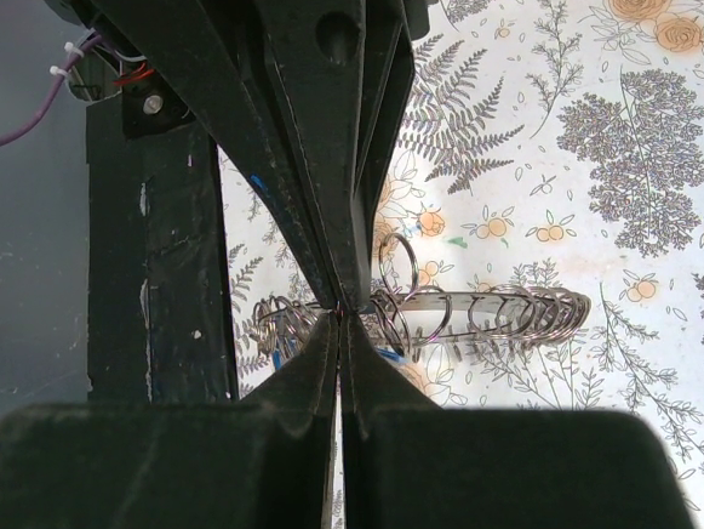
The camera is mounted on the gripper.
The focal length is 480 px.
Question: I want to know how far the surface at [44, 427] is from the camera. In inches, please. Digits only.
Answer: 1.3

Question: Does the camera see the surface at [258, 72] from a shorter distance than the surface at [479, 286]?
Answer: Yes

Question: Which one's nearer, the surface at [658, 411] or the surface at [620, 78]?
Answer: surface at [658, 411]

